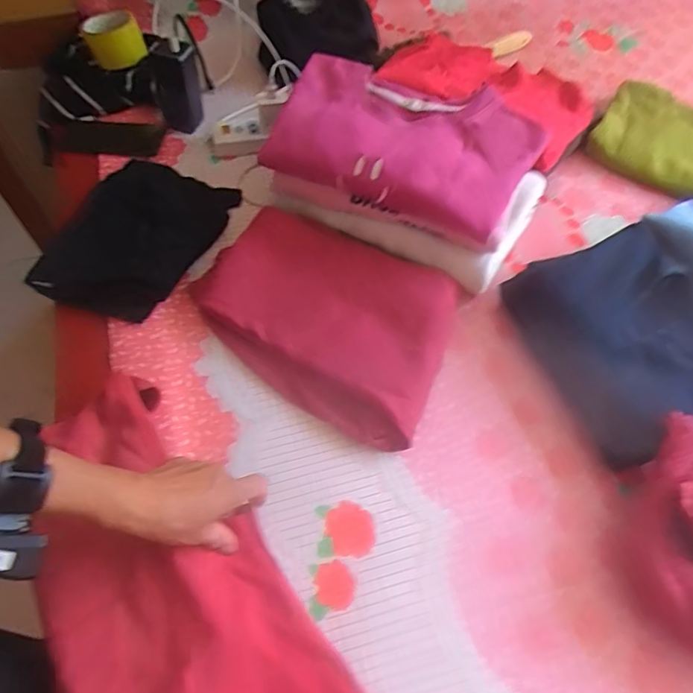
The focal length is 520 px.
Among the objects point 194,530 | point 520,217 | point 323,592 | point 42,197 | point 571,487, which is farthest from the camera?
point 42,197

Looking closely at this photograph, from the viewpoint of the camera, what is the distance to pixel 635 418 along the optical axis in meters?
0.60

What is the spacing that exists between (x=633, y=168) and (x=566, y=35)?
0.44m

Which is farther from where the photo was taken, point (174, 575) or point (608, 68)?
point (608, 68)

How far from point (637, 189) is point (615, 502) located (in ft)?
1.72

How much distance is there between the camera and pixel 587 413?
624 mm

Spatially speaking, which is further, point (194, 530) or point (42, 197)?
point (42, 197)

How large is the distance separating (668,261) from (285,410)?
519 millimetres

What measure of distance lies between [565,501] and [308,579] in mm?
294

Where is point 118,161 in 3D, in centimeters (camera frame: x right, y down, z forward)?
(-35.1, -28.5, 80.1)

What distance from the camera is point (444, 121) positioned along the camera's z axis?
2.291 feet

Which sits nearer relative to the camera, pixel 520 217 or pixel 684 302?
pixel 684 302

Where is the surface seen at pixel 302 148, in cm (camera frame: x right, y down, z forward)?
(-5.8, -26.2, 68.9)

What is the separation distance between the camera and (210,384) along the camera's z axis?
63.9 cm

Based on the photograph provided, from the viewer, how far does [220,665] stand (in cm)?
45.5

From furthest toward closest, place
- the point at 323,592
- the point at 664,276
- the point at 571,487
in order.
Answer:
the point at 664,276, the point at 571,487, the point at 323,592

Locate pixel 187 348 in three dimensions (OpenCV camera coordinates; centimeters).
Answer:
(-20.4, 0.2, 66.7)

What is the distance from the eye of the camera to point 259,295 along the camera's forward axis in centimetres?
66.7

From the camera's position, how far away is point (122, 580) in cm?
48.4

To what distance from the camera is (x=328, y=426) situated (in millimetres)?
607

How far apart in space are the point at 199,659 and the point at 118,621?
0.268 feet

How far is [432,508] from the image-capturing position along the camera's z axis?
1.874 ft

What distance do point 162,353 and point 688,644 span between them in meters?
0.63
